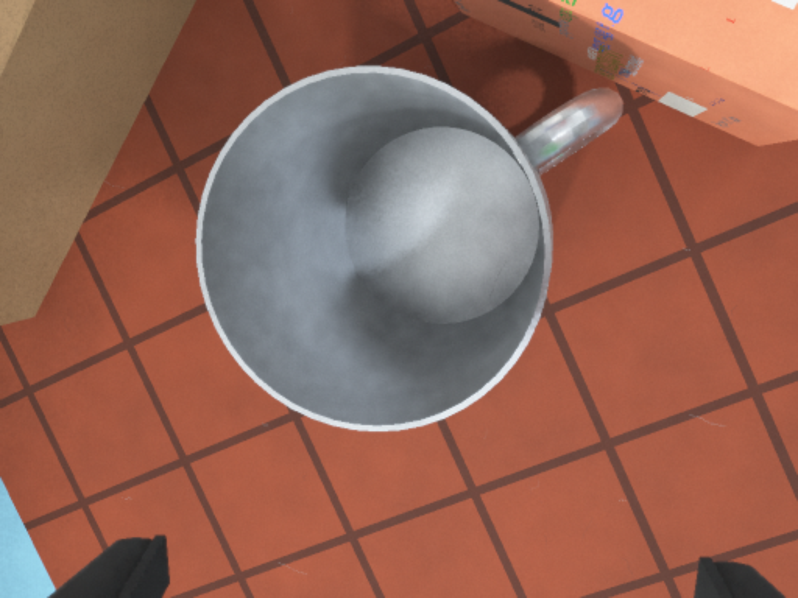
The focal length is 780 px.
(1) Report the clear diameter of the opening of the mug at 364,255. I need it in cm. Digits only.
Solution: 8
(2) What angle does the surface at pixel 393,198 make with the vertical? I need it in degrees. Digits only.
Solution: 90
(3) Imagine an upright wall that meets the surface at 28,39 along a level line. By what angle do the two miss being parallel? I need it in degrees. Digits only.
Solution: 0
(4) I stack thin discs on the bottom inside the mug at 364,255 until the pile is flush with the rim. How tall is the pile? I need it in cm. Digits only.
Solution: 11
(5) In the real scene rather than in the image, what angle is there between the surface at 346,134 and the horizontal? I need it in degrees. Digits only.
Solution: 86
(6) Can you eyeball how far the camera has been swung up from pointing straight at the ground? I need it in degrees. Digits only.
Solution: 15
